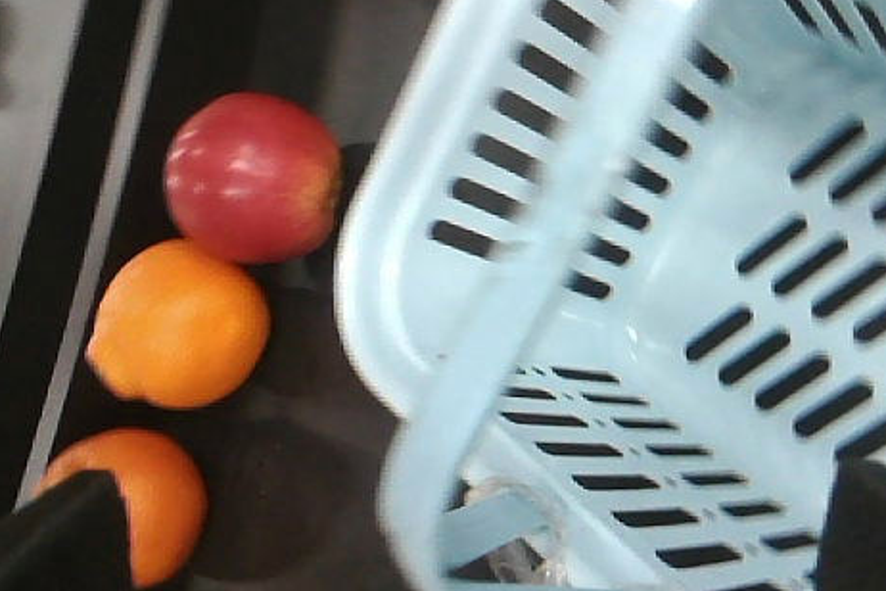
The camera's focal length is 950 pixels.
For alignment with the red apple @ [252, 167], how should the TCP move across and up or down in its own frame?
left: 10.8 cm, down: 4.8 cm

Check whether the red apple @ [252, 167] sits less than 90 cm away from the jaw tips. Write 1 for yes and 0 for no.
1

